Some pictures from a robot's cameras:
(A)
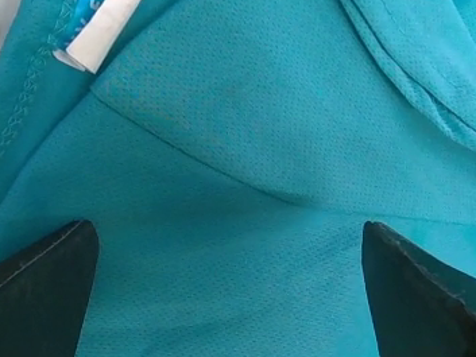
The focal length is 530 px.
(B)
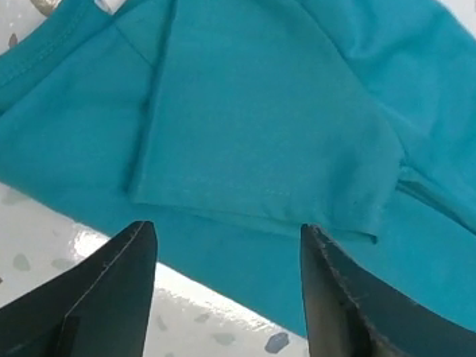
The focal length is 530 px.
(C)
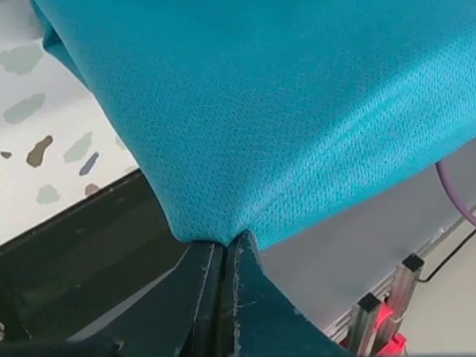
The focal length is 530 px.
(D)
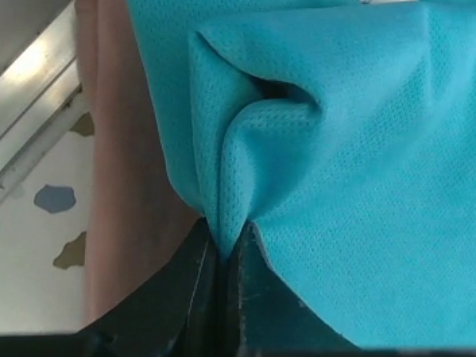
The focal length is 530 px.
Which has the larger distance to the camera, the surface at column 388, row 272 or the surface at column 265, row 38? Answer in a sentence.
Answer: As for the surface at column 388, row 272 and the surface at column 265, row 38, the farther away is the surface at column 388, row 272.
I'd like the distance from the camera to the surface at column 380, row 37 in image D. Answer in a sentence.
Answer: The surface at column 380, row 37 in image D appears at a camera distance of 13.9 centimeters.
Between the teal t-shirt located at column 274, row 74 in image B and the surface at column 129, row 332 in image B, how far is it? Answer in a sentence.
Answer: Taking depth into account, the surface at column 129, row 332 in image B and the teal t-shirt located at column 274, row 74 in image B are 20.0 centimeters apart.
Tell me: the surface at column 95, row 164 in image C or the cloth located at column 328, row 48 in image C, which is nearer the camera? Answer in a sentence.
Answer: Checking the surface at column 95, row 164 in image C against the cloth located at column 328, row 48 in image C, the one with less depth is the cloth located at column 328, row 48 in image C.
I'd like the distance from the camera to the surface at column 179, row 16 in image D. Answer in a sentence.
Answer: The camera is separated from the surface at column 179, row 16 in image D by 14.4 centimeters.
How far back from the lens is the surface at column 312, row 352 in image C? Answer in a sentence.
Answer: Along the camera's viewing axis, the surface at column 312, row 352 in image C is 3.3 centimeters out.
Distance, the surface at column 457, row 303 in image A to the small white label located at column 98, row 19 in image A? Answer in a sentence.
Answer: Measured point to point, the surface at column 457, row 303 in image A and the small white label located at column 98, row 19 in image A are 10.4 centimeters apart.
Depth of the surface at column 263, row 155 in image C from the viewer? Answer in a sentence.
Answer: The image puts the surface at column 263, row 155 in image C at a depth of 13.9 centimeters.
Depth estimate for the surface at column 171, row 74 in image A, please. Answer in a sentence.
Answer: From where the picture was taken, the surface at column 171, row 74 in image A is about 14.1 centimeters away.
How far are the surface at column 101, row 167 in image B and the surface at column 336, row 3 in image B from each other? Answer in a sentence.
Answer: The vector from the surface at column 101, row 167 in image B to the surface at column 336, row 3 in image B has a length of 15.0 centimeters.
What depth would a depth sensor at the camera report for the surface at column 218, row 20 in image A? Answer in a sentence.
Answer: The camera sees the surface at column 218, row 20 in image A at a depth of 14.1 centimeters.
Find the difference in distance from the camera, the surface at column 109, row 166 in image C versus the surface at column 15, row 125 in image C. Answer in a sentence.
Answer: Relative to the camera, the surface at column 109, row 166 in image C is deeper than the surface at column 15, row 125 in image C by 5.8 centimeters.
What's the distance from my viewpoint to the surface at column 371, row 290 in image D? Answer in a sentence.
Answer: The depth at the surface at column 371, row 290 in image D is 18.2 centimeters.
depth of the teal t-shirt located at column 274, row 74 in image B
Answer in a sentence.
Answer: Seen from the camera, the teal t-shirt located at column 274, row 74 in image B lies at a depth of 28.8 centimeters.
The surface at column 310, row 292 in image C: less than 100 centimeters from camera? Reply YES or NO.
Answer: YES.
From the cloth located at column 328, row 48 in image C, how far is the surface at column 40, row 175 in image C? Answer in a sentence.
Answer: As the crow flies, the cloth located at column 328, row 48 in image C to the surface at column 40, row 175 in image C is 18.6 centimeters.
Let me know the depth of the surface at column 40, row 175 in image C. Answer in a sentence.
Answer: From where the picture was taken, the surface at column 40, row 175 in image C is about 28.5 centimeters away.
